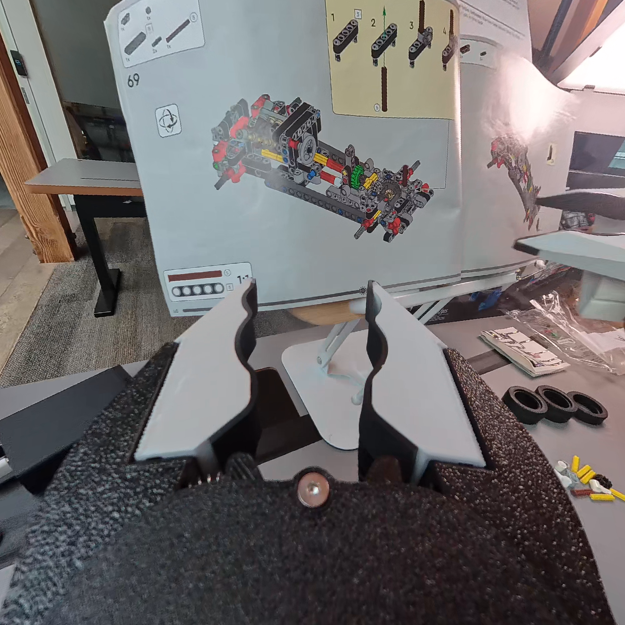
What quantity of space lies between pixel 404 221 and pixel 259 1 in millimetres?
154

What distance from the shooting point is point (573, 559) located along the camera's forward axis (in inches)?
1.83

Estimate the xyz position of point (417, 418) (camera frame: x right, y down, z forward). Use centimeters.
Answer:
(2.6, 2.7, 6.9)

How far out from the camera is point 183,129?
0.546ft

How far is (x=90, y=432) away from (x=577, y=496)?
400 mm

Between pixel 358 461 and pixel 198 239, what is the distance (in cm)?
24.4

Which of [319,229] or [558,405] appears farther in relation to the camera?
[558,405]

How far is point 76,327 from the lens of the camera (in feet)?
4.54

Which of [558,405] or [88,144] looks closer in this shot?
[558,405]

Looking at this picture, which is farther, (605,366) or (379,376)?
(605,366)

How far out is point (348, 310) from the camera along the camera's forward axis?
0.691ft

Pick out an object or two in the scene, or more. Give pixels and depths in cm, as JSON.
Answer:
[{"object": "white stand", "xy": [326, 381], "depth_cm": 35.2}, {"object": "open instruction booklet", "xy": [304, 160], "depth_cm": 17.6}, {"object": "black box", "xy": [51, 431], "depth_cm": 23.9}, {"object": "folded leaflet", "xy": [523, 349], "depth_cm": 44.8}]

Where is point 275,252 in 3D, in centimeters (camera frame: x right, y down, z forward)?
(-2.4, -3.9, 18.3)

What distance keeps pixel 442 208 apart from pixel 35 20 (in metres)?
3.62

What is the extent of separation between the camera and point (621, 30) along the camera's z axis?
358 mm

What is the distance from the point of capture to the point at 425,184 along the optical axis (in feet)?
0.68

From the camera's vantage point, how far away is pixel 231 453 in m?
0.07

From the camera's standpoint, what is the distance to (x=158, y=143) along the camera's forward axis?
0.17 meters
